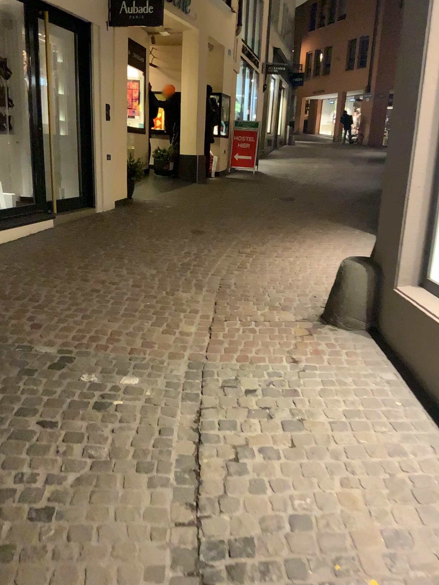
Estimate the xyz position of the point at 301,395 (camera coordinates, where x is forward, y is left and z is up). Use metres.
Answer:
(2.71, -0.43, -0.54)

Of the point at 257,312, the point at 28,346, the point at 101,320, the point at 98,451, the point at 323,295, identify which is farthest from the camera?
the point at 323,295

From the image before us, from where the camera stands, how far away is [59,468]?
2044 mm

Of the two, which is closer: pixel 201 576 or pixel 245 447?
pixel 201 576

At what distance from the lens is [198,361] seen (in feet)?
10.0

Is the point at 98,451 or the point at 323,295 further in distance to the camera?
the point at 323,295

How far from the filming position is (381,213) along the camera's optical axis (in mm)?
3433

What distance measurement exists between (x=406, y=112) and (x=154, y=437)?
2.36 meters

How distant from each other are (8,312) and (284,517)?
243 centimetres

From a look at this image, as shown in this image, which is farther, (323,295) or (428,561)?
(323,295)

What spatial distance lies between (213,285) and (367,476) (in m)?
2.48

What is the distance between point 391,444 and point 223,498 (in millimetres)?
827

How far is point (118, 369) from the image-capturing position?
9.46 feet

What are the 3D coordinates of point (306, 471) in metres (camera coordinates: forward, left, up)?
(2.12, -0.36, -0.73)

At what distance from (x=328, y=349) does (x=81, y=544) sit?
1.96 meters

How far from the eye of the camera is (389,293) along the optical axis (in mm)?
3277

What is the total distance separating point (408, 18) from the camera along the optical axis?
310 cm

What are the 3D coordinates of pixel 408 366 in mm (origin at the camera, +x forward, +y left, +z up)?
(2943, -1074, -421)

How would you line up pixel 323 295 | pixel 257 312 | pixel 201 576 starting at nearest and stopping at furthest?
pixel 201 576 < pixel 257 312 < pixel 323 295

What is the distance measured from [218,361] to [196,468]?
0.99 m

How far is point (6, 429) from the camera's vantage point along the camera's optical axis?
225cm

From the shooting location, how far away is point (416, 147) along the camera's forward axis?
9.83 feet

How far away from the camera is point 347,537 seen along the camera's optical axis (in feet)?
5.87
